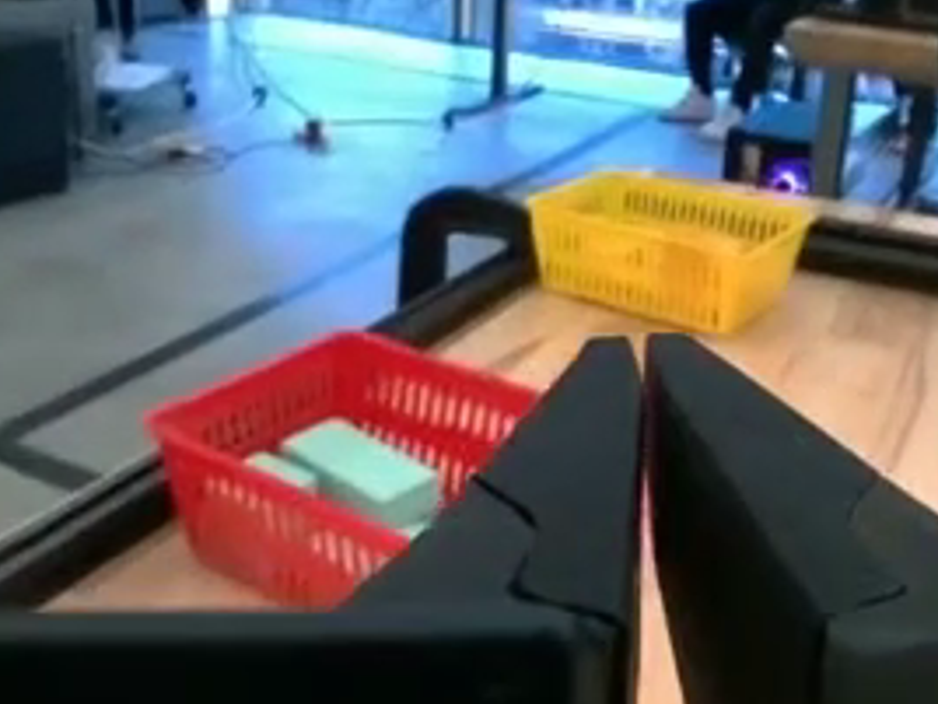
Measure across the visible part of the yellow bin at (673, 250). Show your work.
Actual size: about 15.9 cm
Edges: (532, 223), (789, 275)
Size in pixels = sqrt((789 - 532)^2 + (275 - 223)^2) = 262 px
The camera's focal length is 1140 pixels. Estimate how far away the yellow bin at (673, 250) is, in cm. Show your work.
Depth = focal length * actual size / size in pixels = 1140 * 15.9 / 262 = 69.2 cm
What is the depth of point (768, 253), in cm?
65.9
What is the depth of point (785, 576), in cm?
6.3
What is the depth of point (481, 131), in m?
4.309
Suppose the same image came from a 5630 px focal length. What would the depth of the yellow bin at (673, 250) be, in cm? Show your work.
Depth = focal length * actual size / size in pixels = 5630 * 15.9 / 262 = 341.7 cm
